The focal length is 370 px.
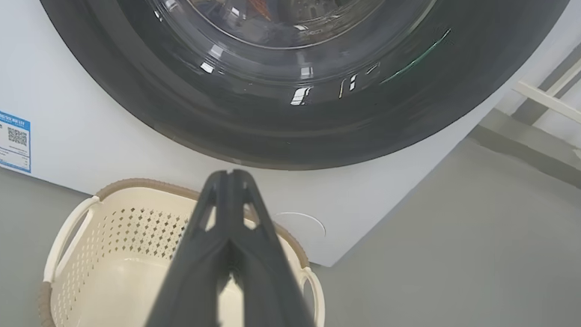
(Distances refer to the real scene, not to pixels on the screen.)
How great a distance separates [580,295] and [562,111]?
844 mm

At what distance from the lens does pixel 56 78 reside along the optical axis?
399mm

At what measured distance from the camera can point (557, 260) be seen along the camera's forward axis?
3.705ft

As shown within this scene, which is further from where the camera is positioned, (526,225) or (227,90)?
(526,225)

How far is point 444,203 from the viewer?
1.069 m

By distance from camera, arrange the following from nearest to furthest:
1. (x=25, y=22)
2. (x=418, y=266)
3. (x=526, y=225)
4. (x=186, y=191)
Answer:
(x=25, y=22)
(x=186, y=191)
(x=418, y=266)
(x=526, y=225)

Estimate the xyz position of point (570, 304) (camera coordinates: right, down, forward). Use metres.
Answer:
(0.700, 0.353, 1.007)

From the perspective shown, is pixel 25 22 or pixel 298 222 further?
pixel 298 222

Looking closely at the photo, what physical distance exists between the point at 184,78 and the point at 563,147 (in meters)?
1.878

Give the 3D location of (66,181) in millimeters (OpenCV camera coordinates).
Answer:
(-341, 30, 517)

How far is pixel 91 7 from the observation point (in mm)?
320

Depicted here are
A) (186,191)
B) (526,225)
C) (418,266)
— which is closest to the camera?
(186,191)

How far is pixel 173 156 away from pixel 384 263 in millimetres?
506

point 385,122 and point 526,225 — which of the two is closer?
point 385,122

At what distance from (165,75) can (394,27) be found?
24.7 centimetres

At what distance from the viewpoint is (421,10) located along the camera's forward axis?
1.207 feet

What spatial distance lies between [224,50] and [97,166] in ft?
0.857

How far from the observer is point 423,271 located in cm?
82.5

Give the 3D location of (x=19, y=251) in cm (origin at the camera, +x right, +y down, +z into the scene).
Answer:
(-36.8, 12.3, 45.3)

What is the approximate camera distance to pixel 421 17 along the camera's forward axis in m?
0.365

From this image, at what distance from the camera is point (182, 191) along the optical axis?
19.03 inches

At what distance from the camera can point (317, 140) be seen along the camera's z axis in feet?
1.366

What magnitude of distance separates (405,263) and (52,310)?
67.9 centimetres
